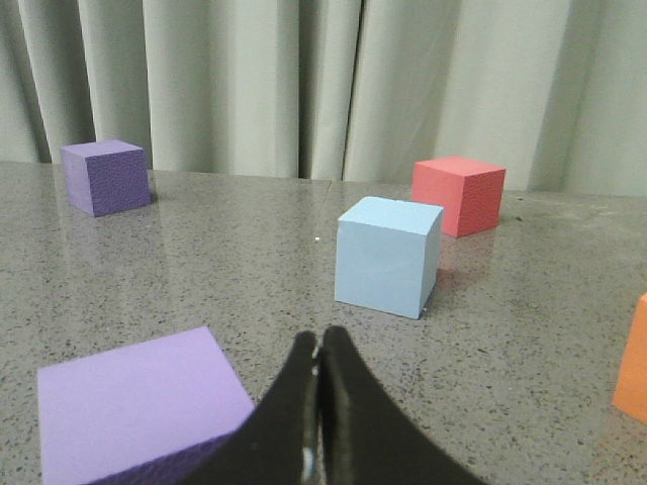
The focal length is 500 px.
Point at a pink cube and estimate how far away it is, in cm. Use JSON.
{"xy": [466, 186], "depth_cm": 45.0}
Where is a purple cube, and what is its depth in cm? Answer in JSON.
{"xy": [106, 177], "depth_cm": 48.7}
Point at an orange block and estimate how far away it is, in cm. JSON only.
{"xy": [630, 398], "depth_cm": 24.7}
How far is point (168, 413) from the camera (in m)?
0.156
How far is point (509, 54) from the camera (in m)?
0.577
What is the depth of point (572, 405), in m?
0.254
